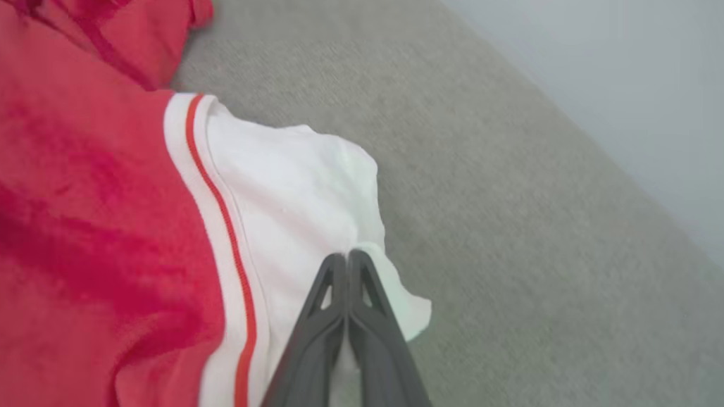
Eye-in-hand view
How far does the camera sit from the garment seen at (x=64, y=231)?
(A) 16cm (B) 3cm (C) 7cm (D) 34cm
A
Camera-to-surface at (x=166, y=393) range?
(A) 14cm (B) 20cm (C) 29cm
A
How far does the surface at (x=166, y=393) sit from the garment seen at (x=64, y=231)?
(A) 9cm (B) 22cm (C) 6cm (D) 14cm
A
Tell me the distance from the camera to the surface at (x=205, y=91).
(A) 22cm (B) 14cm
A
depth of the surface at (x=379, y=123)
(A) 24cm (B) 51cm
A
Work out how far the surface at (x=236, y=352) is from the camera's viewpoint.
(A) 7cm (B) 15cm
B
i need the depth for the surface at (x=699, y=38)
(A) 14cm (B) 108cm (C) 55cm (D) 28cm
D
